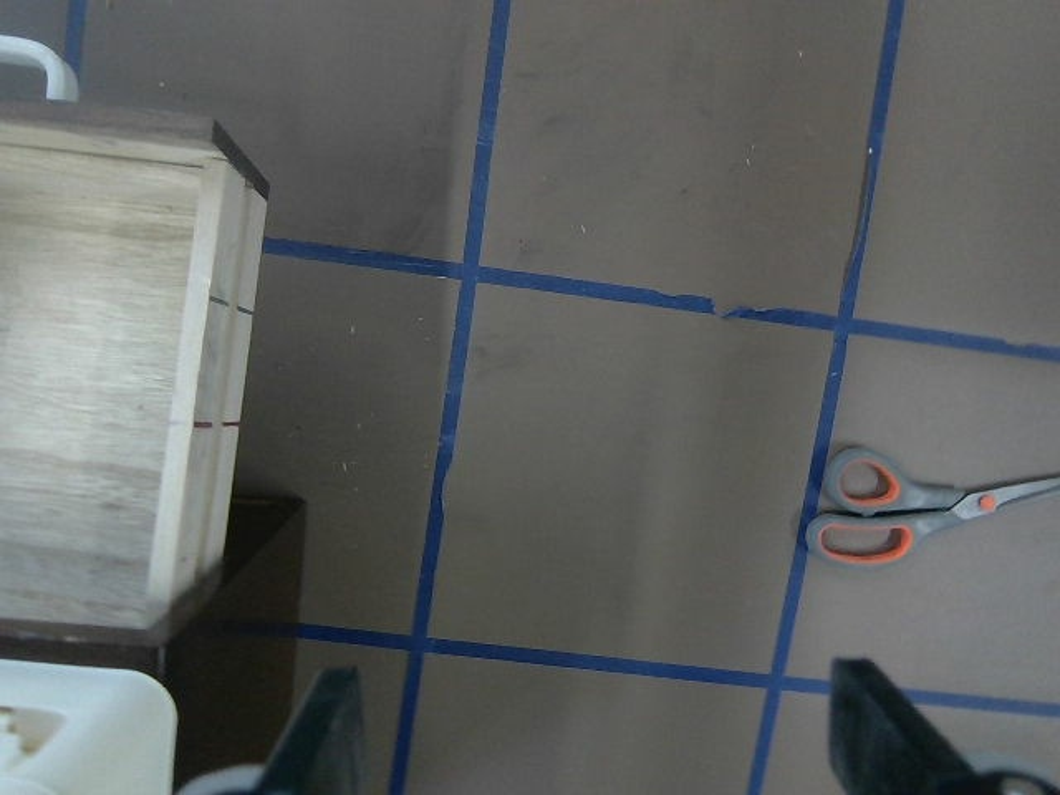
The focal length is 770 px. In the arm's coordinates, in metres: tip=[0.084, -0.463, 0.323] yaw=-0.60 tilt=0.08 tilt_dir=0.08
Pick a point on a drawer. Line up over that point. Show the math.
Drawer: at (101, 365)
Going straight down, the gripper lands at: (524, 465)
Gap right in the picture ≈ -0.197 m
Gap up in the picture ≈ 0.068 m
Picture right, in the arm's axes = (cos(yaw), sin(yaw)) = (cos(-0.60), sin(-0.60)) = (0.825, -0.565)
Picture up, in the arm's axes = (-sin(yaw), cos(yaw)) = (0.565, 0.825)
Move = gap right · picture right + gap up · picture up = -0.197 · (0.825, -0.565) + 0.068 · (0.565, 0.825) = (-0.124, 0.167) m
Target = tip + move = (0.084, -0.463) + (-0.124, 0.167) = (-0.040, -0.296) m
Distance to move = √((-0.124)² + 0.167²) = 0.208 m
Lined up to begin with (within 0.02 m)? 0.208 ≥ 0.02, so no
